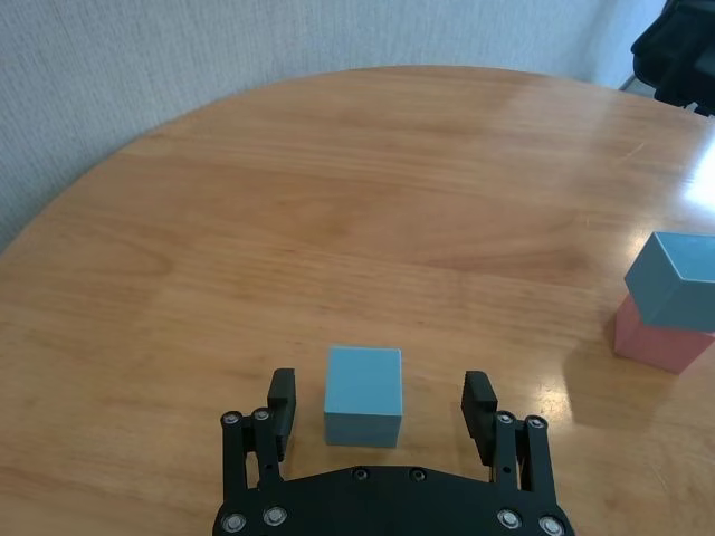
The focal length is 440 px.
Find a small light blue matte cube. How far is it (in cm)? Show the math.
Position in the image: (364, 394)
Edges: (362, 445), (366, 347)
Apparent span = √((366 - 362)² + (445 - 347)²) = 98 px
True span ≈ 4.1 cm
Depth = focal length × true span / apparent span = 440 × 4.1 / 98 = 18.4 cm
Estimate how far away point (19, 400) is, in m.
0.199
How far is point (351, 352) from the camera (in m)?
0.182
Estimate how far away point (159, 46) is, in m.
0.345
